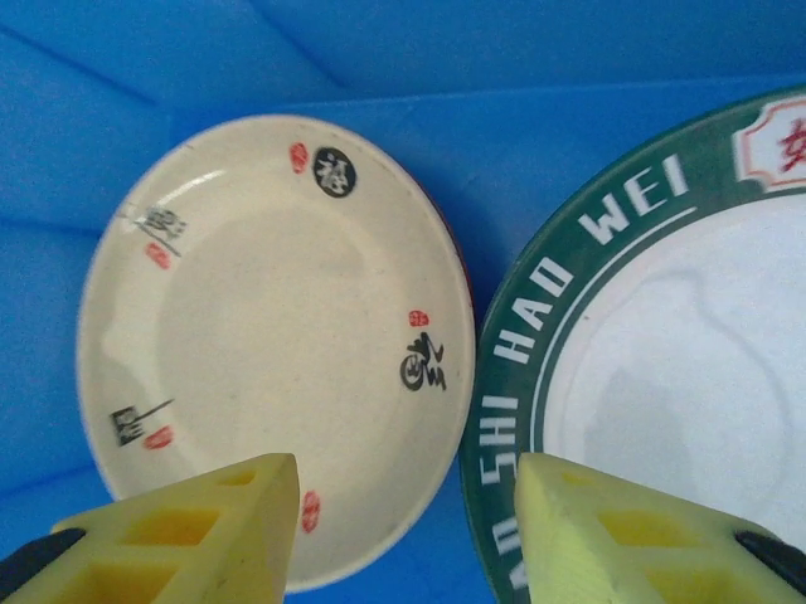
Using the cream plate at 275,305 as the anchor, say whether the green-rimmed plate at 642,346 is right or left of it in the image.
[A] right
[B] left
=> A
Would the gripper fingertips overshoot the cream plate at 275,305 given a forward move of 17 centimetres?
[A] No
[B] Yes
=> B
